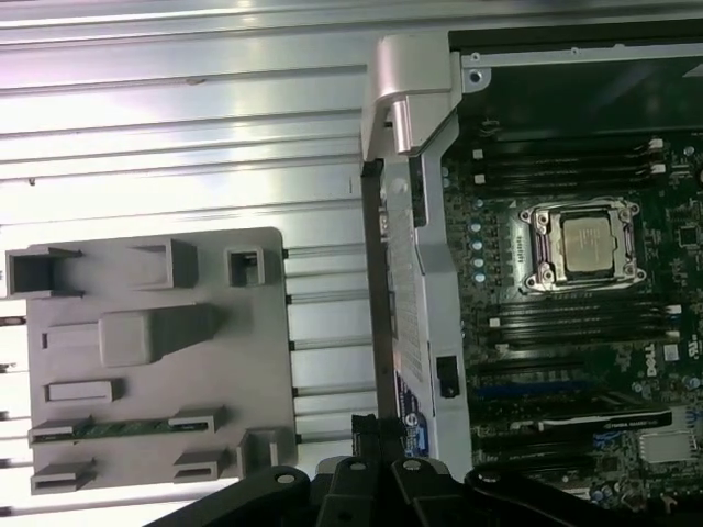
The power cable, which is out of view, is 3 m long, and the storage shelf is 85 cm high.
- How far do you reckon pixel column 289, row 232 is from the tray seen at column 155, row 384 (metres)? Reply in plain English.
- Straight line: 0.170 meters.
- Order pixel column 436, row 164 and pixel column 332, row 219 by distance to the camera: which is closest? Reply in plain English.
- That's pixel column 436, row 164.
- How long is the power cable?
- The power cable is 3 m long.
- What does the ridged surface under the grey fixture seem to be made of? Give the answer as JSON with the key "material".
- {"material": "metal"}
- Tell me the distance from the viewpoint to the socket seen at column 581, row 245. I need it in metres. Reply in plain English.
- About 0.355 meters.
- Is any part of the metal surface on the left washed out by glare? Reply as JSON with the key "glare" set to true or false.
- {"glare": true}
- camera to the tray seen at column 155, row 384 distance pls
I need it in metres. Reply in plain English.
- The tray seen at column 155, row 384 sits about 0.362 meters away.
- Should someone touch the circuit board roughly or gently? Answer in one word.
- Gently
